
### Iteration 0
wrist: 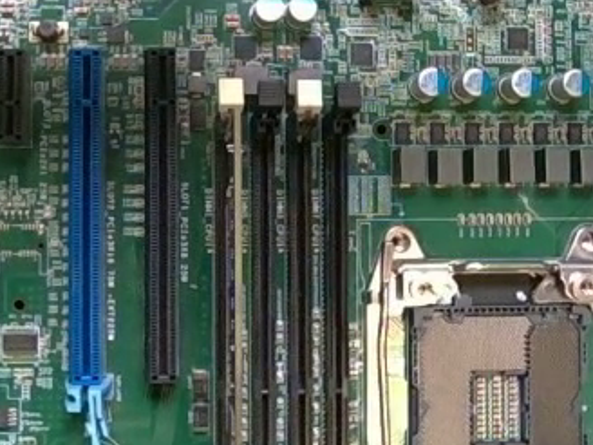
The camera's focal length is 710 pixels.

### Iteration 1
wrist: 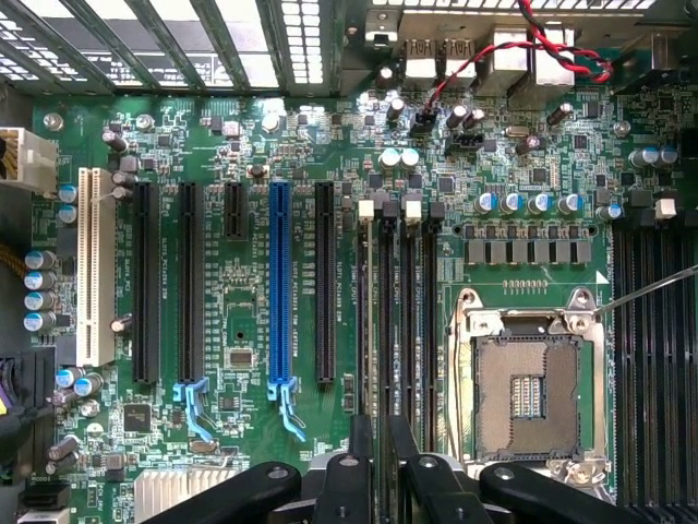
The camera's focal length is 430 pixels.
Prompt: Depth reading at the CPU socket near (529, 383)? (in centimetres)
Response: 20.4

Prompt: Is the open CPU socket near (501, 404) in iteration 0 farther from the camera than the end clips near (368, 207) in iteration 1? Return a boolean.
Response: True

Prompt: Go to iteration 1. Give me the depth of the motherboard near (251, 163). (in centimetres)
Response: 20.3

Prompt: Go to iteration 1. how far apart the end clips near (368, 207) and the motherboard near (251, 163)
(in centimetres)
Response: 6.2

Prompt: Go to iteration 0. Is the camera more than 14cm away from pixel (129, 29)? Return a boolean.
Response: True

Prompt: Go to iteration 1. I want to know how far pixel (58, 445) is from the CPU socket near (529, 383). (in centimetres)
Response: 21.7

